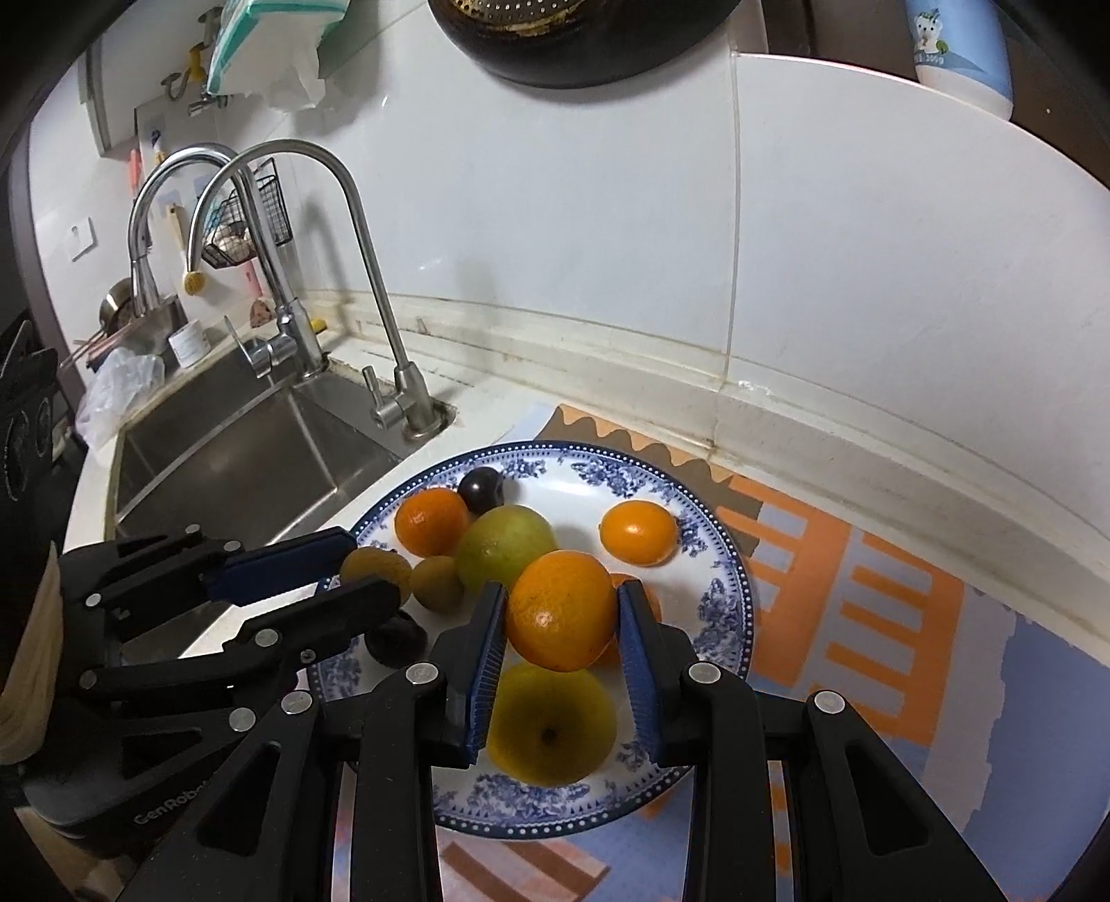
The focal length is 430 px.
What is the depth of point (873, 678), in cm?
14.4
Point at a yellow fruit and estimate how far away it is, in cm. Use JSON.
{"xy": [552, 726], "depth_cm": 11.8}
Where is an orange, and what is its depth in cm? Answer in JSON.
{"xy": [562, 611], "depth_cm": 10.5}
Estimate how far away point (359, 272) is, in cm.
44.7
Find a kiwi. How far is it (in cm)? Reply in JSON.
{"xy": [375, 569], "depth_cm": 13.5}
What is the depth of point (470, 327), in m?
0.362
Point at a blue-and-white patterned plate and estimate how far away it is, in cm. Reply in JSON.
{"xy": [722, 556], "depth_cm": 19.5}
